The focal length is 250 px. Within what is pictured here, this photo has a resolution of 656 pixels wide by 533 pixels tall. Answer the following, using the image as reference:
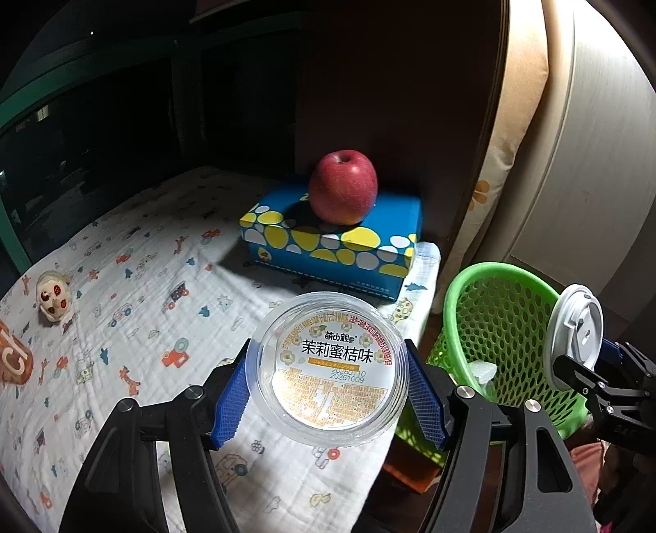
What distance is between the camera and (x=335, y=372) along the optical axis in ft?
0.344

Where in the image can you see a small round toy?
[52,297]

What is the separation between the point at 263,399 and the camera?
98 millimetres

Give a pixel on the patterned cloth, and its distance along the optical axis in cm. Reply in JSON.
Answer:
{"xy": [135, 295], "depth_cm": 32.2}

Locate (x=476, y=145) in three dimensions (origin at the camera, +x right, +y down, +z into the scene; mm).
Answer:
(208, -187, 272)

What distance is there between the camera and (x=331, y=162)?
0.260m

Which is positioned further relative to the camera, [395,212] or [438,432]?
[395,212]

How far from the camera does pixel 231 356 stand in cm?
27.0

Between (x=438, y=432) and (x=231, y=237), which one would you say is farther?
(x=231, y=237)

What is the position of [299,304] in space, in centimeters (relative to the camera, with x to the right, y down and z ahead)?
(-1.4, 1.2, 12.2)

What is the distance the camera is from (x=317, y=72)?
0.976 ft

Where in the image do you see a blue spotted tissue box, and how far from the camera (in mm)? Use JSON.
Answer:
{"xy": [332, 242], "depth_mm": 285}

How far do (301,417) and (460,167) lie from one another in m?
0.368

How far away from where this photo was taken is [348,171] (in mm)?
252

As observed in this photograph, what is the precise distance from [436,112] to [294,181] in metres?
0.249

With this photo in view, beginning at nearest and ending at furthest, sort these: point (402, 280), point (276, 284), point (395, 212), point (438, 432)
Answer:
1. point (438, 432)
2. point (402, 280)
3. point (395, 212)
4. point (276, 284)

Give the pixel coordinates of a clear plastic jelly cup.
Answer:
(330, 369)

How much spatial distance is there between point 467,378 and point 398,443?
0.280m

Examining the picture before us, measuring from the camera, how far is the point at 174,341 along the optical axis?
0.275m

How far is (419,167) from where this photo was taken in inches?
13.25

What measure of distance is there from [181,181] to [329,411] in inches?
28.46

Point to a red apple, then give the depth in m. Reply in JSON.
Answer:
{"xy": [343, 187], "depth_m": 0.254}
